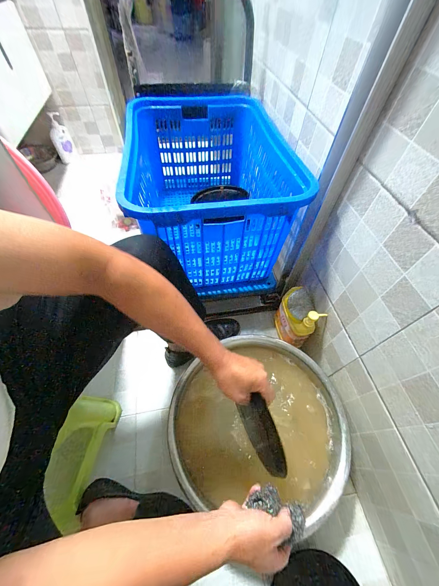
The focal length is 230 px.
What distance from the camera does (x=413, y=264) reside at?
0.39 meters

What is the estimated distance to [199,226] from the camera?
544 mm

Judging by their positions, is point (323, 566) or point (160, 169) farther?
point (160, 169)

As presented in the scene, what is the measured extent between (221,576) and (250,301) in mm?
747

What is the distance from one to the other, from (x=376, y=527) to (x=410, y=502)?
0.605 ft

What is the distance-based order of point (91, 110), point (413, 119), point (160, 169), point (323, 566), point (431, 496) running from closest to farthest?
point (413, 119) → point (431, 496) → point (323, 566) → point (160, 169) → point (91, 110)

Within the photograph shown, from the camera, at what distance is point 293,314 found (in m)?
0.72

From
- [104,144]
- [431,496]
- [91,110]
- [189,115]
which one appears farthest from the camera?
[104,144]

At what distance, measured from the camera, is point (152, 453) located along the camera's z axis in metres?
0.67

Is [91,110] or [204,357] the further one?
[91,110]

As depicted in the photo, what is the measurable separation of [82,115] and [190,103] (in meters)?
0.97

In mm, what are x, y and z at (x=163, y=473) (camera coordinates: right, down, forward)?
(-152, 492, 635)

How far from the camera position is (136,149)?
922 millimetres

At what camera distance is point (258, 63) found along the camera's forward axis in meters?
0.88

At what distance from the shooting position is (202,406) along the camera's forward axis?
2.135ft

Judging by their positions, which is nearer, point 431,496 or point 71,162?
point 431,496

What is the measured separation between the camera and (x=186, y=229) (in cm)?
54.5

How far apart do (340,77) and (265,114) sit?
0.33m

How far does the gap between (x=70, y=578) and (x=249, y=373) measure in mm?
308

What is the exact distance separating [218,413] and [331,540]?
1.309 ft

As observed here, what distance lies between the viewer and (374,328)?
50.0 centimetres

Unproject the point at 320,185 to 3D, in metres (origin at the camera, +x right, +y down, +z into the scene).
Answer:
(0.253, -0.268, 0.580)

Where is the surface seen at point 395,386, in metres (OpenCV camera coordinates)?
(0.354, 0.188, 0.468)
